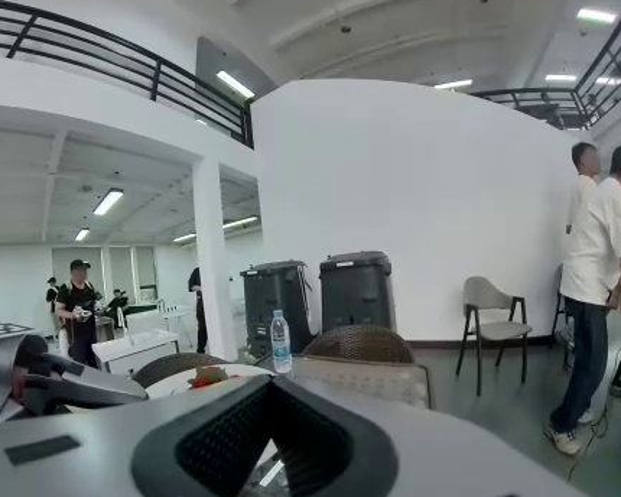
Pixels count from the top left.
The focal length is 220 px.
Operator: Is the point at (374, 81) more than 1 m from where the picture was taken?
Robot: Yes.
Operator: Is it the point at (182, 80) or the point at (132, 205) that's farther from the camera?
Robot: point at (132, 205)
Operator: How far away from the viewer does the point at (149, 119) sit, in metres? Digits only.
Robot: 1.53
